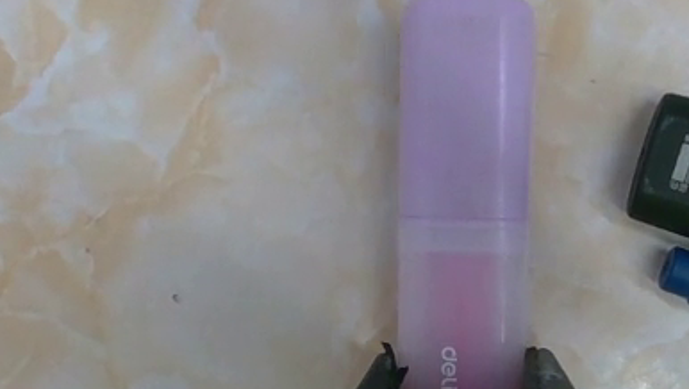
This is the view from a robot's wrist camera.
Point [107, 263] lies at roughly 17 cm from the camera.
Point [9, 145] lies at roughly 17 cm from the camera.
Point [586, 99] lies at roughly 15 cm from the camera.
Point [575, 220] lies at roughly 15 cm from the camera.
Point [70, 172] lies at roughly 17 cm from the camera.
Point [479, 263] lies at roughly 13 cm from the camera.
